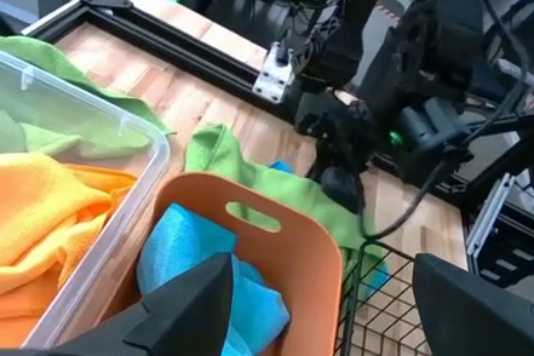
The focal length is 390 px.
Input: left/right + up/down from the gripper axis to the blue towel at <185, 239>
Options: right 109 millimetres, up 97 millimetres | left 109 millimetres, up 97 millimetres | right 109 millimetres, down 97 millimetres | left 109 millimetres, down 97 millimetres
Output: left 109 millimetres, down 97 millimetres
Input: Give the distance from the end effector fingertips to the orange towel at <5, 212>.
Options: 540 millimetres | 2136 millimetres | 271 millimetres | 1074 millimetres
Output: 271 millimetres
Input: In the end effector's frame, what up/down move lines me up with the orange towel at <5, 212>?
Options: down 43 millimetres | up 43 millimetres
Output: down 43 millimetres
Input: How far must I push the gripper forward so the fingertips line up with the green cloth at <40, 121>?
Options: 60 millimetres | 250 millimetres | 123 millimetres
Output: 250 millimetres
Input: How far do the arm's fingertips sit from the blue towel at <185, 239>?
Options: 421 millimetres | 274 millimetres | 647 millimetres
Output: 274 millimetres
